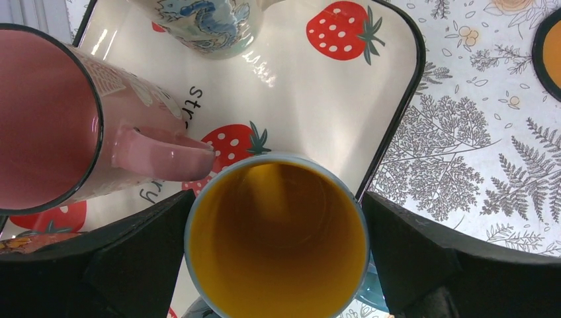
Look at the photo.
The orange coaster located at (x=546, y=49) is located 26 cm from the end effector's fingertips.
